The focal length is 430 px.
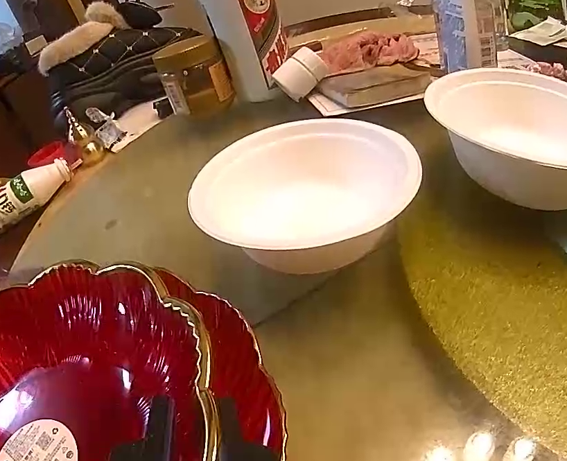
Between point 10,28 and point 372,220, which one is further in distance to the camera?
point 10,28

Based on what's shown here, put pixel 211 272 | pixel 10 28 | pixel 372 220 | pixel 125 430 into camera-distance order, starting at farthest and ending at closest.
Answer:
pixel 10 28, pixel 211 272, pixel 372 220, pixel 125 430

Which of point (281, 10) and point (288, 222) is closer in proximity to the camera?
point (288, 222)

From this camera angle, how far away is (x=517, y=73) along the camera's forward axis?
0.968 feet

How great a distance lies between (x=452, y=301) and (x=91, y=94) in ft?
1.79

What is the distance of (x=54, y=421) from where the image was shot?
0.14m

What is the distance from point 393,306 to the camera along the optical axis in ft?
0.82

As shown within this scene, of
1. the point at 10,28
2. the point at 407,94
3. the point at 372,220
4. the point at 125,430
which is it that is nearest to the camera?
the point at 125,430

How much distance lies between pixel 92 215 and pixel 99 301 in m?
0.25

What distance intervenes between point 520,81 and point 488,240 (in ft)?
0.50

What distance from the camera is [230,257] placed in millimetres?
309

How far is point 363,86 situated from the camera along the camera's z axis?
401 mm

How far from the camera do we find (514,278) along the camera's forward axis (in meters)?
0.22

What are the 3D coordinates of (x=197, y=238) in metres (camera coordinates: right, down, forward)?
(-0.068, 0.006, 0.334)

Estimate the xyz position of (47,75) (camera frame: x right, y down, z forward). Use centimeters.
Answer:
(-33.8, -25.1, 54.6)

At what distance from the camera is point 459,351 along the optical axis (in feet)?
0.65

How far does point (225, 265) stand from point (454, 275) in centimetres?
15.8

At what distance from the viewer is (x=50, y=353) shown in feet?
0.52

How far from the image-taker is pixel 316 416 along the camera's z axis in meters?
0.20

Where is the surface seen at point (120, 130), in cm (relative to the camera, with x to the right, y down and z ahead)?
(-21.2, -14.0, 53.4)

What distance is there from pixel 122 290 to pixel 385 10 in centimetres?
88.8

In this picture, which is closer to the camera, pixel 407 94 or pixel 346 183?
pixel 346 183

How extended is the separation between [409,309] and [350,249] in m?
0.07
